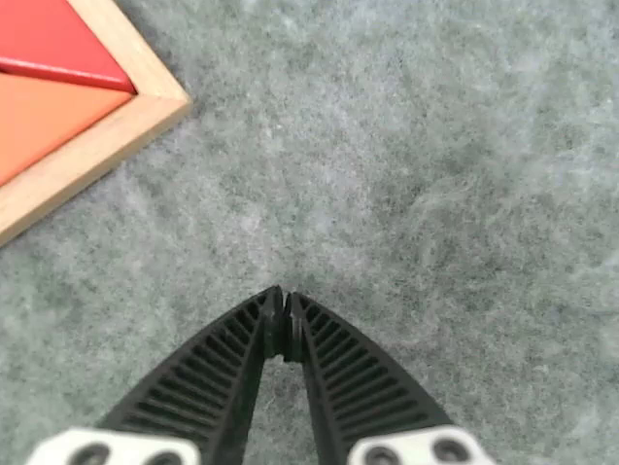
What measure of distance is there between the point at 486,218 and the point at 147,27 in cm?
12.6

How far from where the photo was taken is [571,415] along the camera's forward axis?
0.152 meters

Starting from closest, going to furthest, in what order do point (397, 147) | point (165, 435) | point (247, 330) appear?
point (165, 435), point (247, 330), point (397, 147)

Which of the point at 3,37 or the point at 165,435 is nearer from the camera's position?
the point at 165,435

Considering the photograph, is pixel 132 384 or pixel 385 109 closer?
pixel 132 384

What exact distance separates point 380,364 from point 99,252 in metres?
0.085

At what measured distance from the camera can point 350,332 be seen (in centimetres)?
10.8

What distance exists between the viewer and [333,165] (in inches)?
5.67

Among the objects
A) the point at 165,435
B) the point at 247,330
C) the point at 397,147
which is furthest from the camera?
the point at 397,147

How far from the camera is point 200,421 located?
0.268 ft

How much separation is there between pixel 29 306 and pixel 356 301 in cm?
9.4

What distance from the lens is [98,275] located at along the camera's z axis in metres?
0.127

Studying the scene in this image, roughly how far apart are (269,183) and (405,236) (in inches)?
1.91

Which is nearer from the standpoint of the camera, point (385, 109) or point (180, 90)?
point (180, 90)

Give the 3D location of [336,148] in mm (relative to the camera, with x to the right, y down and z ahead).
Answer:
(9, -28, 145)

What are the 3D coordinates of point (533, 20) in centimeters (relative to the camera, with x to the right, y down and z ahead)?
(8.3, -7.9, 16.2)

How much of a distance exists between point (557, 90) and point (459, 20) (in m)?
0.045

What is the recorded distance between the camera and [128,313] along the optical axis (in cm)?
12.8

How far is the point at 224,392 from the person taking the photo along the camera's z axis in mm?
90

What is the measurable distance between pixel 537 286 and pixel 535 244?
15 mm

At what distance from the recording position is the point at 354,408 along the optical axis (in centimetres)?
8.5

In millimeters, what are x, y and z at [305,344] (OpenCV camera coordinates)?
(-1, 28, 111)

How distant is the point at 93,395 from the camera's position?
0.407ft
